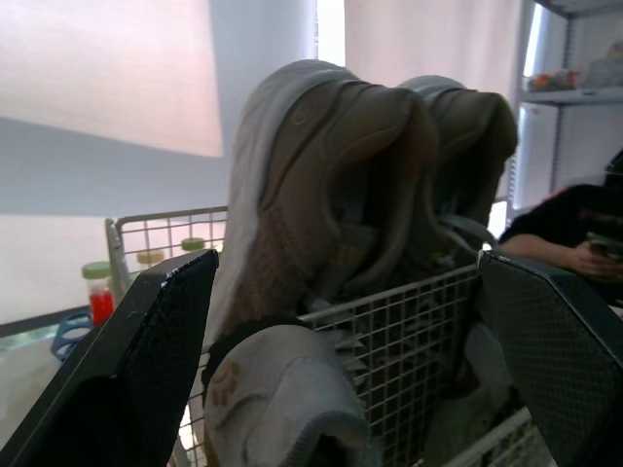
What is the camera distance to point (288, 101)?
202mm

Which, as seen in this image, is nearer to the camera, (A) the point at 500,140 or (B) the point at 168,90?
(A) the point at 500,140

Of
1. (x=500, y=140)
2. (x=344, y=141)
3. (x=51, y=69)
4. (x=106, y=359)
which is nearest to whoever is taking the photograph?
(x=106, y=359)

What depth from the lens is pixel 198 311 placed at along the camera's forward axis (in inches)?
3.43

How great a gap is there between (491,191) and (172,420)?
0.843ft

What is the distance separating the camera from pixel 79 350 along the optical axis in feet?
0.199

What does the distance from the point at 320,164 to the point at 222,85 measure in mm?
622

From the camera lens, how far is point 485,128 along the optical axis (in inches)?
9.57

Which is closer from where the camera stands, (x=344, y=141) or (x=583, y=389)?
(x=583, y=389)

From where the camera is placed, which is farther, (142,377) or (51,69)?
(51,69)

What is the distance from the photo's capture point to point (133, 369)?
60 mm

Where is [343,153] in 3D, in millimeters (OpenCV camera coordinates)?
(14, -38, 185)

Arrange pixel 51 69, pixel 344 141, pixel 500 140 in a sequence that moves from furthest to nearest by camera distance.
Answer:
pixel 51 69 > pixel 500 140 > pixel 344 141

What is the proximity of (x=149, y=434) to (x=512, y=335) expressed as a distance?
7.7 cm

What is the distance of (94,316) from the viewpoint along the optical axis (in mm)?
500

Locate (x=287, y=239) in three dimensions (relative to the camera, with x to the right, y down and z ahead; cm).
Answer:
(-1.3, 0.4, 19.8)

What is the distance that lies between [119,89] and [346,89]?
0.569 metres

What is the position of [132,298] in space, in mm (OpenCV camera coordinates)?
(-33, 12, 70)

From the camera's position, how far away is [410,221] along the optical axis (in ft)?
0.709

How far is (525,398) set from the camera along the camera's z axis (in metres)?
0.082

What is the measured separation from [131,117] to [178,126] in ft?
0.262

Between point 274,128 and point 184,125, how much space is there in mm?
563

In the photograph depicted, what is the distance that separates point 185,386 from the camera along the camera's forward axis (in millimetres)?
80
